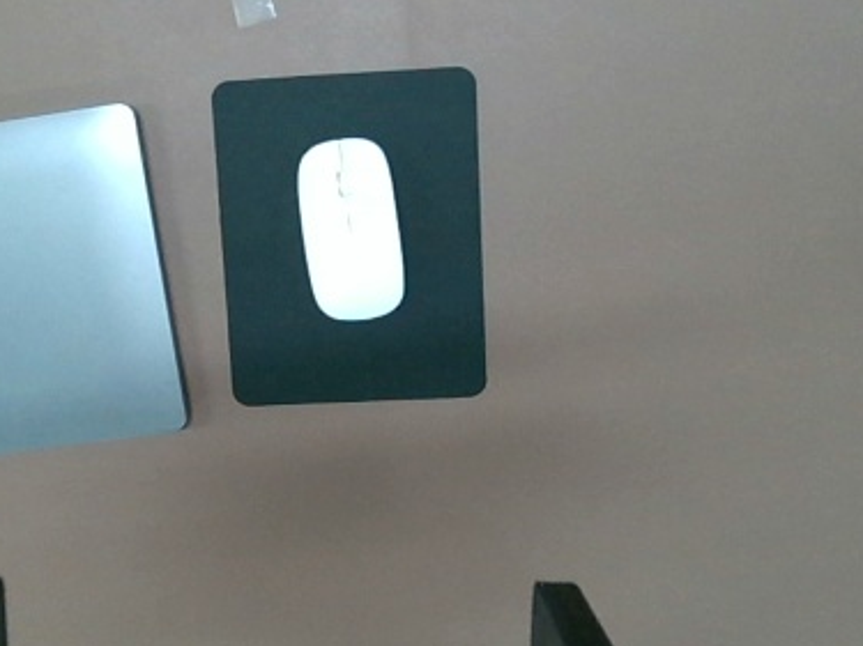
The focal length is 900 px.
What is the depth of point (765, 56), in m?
0.534
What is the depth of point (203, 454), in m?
0.582
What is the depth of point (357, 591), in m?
0.589
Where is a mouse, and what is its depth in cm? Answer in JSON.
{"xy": [348, 198], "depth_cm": 55.2}
